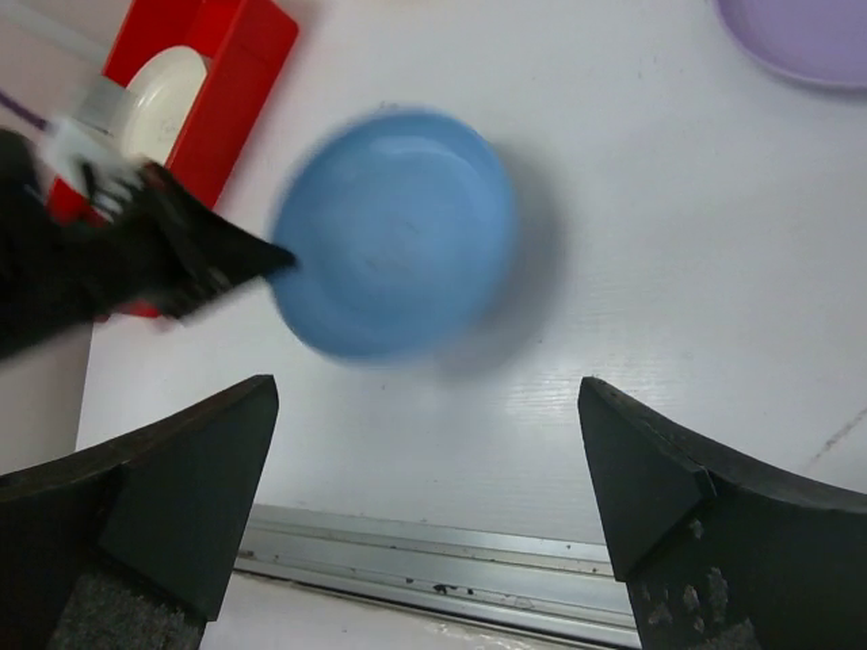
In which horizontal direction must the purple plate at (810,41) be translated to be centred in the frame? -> Left
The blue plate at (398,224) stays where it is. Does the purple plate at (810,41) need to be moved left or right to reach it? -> Left
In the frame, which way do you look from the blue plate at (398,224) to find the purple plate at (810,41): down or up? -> Up
